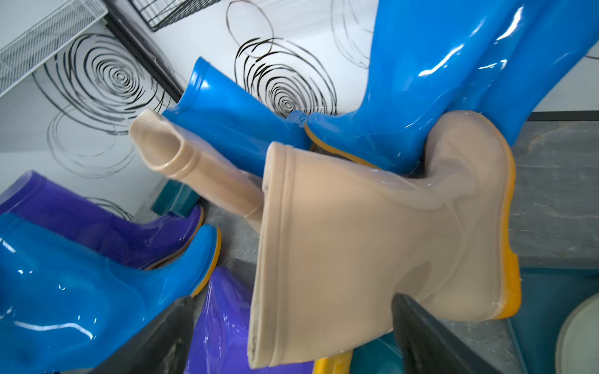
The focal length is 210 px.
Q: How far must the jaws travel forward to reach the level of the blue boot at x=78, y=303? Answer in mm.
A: 108 mm
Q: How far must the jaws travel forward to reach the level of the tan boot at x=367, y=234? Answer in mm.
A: 75 mm
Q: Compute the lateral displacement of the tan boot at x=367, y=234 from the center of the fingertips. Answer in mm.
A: 59 mm right
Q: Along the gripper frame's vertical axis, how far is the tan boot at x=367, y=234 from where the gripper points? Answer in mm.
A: 22 mm down
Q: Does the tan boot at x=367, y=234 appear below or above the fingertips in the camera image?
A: above
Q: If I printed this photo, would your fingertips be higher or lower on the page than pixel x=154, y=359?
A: higher
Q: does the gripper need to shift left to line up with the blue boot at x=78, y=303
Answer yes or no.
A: yes
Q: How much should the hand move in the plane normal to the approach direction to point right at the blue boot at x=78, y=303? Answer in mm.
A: 271 mm left, 151 mm down
